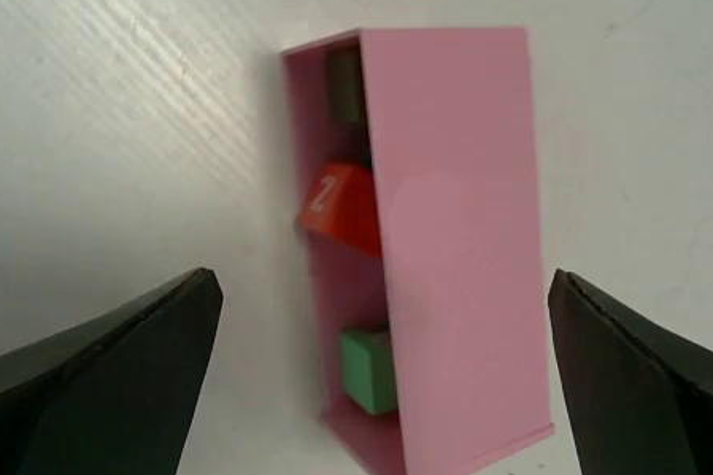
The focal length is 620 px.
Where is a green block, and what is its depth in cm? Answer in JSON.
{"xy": [369, 369], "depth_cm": 25.7}
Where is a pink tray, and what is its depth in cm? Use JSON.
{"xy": [458, 277], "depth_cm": 22.0}
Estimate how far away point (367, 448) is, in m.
0.250
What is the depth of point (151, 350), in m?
0.111
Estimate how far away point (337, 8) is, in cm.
26.1
